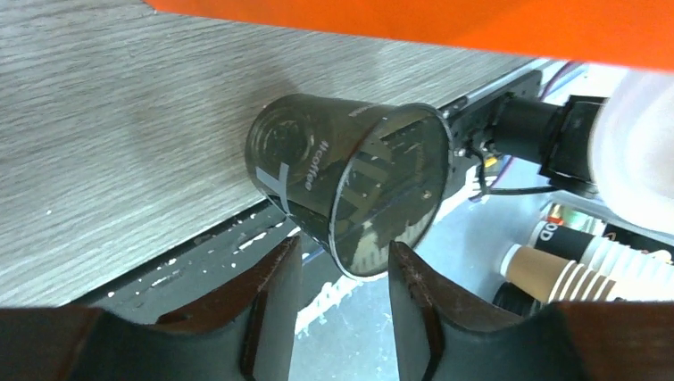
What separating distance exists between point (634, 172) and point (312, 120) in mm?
133

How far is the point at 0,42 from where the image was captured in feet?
0.47

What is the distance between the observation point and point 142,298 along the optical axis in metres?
0.21

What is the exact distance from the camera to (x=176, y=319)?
0.07m

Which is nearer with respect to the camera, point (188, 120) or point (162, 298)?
point (188, 120)

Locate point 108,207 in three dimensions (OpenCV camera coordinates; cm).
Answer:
(-10.9, 0.8, 18.5)

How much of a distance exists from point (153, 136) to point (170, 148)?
0.01 m

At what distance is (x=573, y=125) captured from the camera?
0.34 metres

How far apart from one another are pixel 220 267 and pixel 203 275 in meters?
0.01

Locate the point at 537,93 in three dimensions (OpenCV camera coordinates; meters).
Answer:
(0.253, -0.123, 0.479)

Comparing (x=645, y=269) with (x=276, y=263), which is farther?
(x=645, y=269)

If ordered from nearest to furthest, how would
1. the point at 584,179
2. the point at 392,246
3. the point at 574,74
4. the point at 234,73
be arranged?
the point at 392,246 → the point at 234,73 → the point at 584,179 → the point at 574,74

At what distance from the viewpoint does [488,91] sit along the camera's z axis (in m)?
0.41

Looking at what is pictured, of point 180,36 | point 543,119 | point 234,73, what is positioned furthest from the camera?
point 543,119

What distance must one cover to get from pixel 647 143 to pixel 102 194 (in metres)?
0.23

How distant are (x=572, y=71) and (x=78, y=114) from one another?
2.054 feet

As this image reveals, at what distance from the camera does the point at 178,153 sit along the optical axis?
200 mm

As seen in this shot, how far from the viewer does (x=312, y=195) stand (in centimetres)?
16.5

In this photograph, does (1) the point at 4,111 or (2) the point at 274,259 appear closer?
(2) the point at 274,259

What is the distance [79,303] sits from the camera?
19.2 cm

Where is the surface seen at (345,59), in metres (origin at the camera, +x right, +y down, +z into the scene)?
(0.005, -0.086, 0.254)

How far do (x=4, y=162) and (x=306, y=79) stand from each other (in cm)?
15.1

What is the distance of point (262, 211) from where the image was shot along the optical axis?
25.2 centimetres
